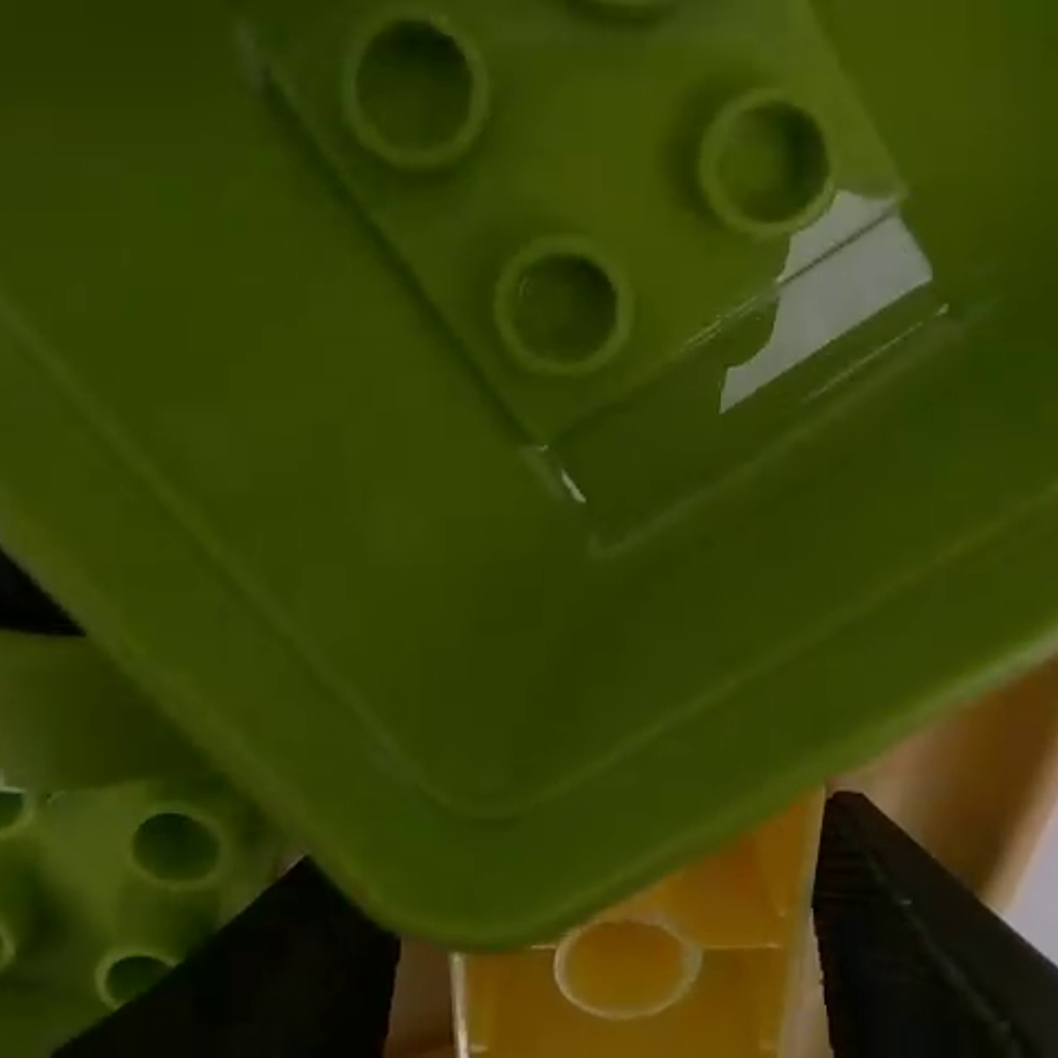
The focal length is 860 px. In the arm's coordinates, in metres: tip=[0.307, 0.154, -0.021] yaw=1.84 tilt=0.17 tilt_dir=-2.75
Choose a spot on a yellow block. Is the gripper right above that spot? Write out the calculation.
Yellow block: at (624, 970)
Spot straight below the gripper: (602, 849)
Error right in the picture ≈ 0.002 m
Error up in the picture ≈ -0.003 m
Picture right, in the arm's axes = (cos(yaw), sin(yaw)) = (cos(1.84), sin(1.84)) = (-0.266, 0.964)
Picture up, in the arm's axes = (-sin(yaw), cos(yaw)) = (-0.964, -0.266)
Move = error right × picture right + error up × picture up = 0.002 × (-0.266, 0.964) + (-0.003) × (-0.964, -0.266) = (0.002, 0.003) m
Target = tip + move = (0.307, 0.154) + (0.002, 0.003) = (0.309, 0.157) m
Distance to move = √(0.002² + 0.003²) = 0.004 m
Lined up (within 0.02 m)? 0.004 < 0.02, so yes
